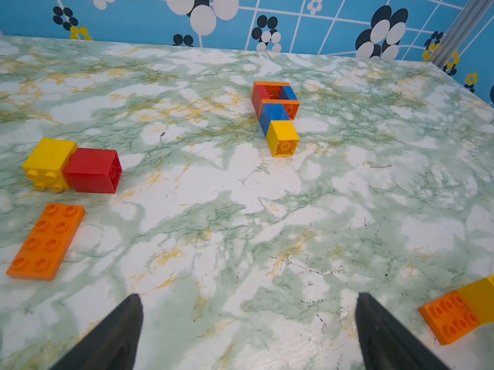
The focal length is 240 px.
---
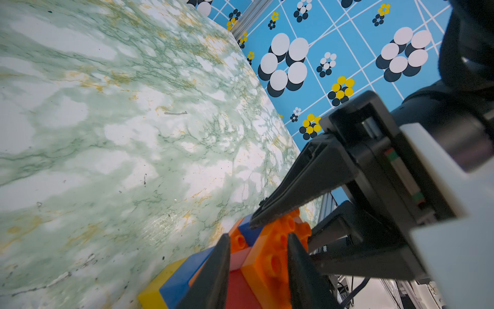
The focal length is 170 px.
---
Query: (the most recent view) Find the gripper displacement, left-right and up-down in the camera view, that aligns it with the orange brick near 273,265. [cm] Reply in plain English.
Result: Move 0.9 centimeters to the right and 0.5 centimeters down to align with the orange brick near 273,265.
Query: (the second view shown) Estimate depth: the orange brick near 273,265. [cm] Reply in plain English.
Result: The depth is 9.1 centimeters.
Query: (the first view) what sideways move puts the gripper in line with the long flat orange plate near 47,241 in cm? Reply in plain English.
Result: Something like 17.3 centimeters to the left.
